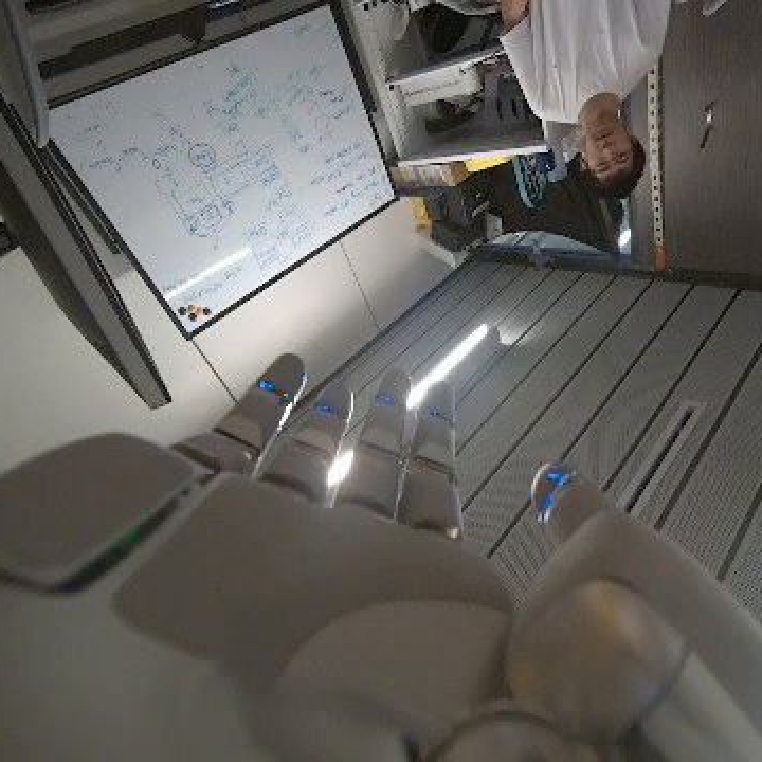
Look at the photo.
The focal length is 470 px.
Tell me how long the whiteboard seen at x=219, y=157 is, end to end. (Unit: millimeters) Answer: 1098 millimeters
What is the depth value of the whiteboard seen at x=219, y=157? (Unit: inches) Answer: 67.8 inches
